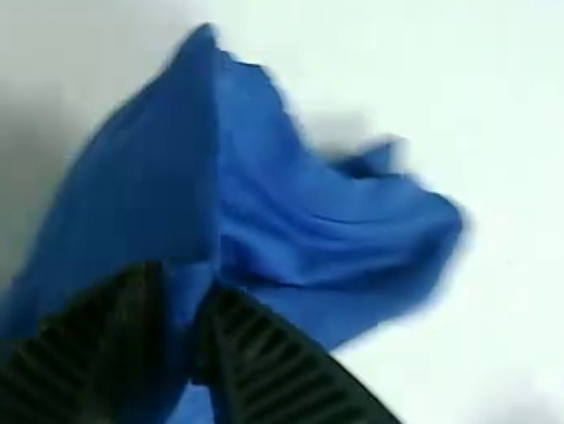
Depth-wise, how much farther is point [532, 329] than point [64, 131]?
Answer: 5.3 centimeters
What's the distance from my viewpoint to point [561, 233]?
Answer: 35.6 centimeters
depth of point [479, 365]
Answer: 33.9 centimeters
Checking: how far is point [299, 120] from my camera right now?
Answer: 32.4 centimeters
Tell me which of point [502, 120] and point [90, 36] is more distant from the lens.
Answer: Point [502, 120]
